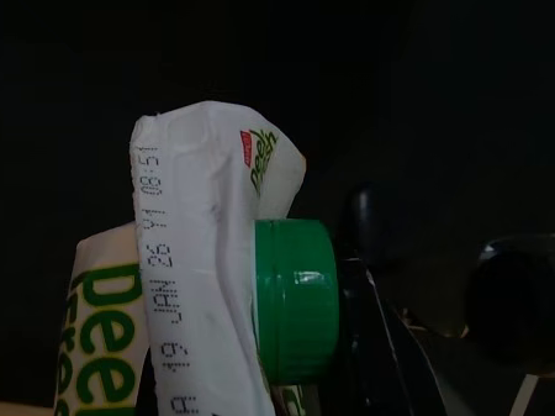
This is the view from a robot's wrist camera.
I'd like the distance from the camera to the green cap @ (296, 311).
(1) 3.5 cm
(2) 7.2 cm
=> 2
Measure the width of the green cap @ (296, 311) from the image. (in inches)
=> 0.5 in
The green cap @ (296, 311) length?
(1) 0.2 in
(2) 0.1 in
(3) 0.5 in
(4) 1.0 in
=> 4
